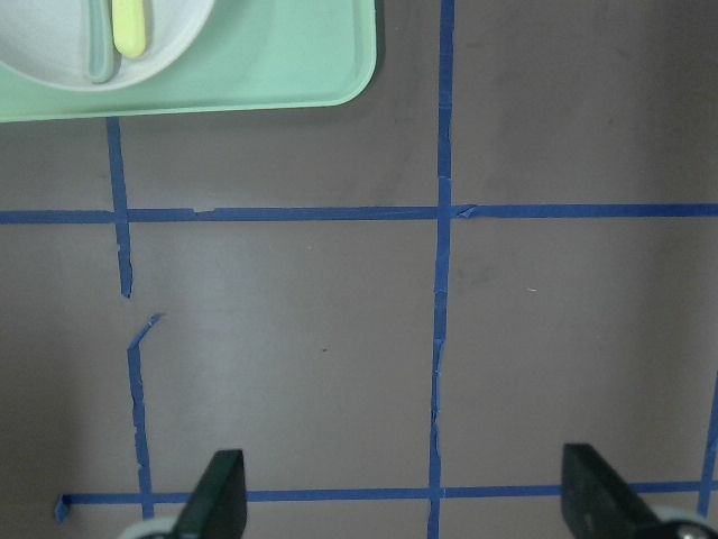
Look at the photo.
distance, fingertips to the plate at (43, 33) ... 15 inches
